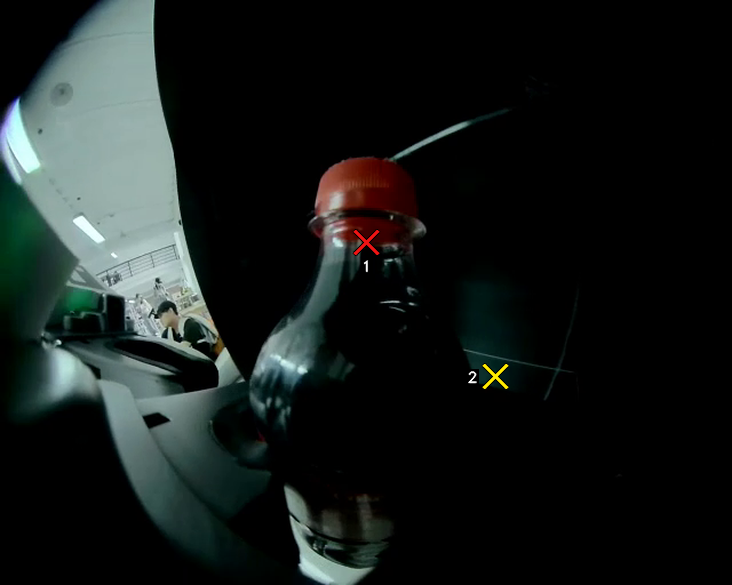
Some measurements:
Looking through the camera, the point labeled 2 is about 21.9 cm away.
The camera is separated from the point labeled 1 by 8.5 cm.
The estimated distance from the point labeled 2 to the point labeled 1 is 29.1 cm.
